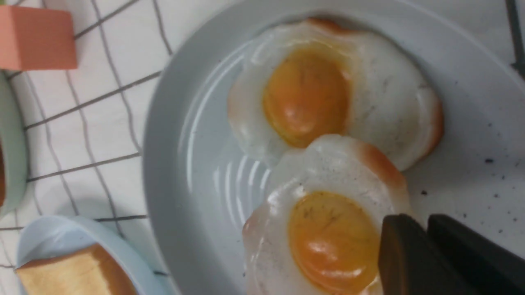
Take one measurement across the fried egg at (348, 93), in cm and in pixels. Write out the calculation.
Actual span ≈ 8.7 cm
Edge pixels: (230, 91), (437, 96)
Apparent span = √((437 − 230)² + (96 − 91)²) = 207 px
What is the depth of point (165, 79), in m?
0.169
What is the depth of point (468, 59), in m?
0.117
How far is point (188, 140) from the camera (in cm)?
19.4
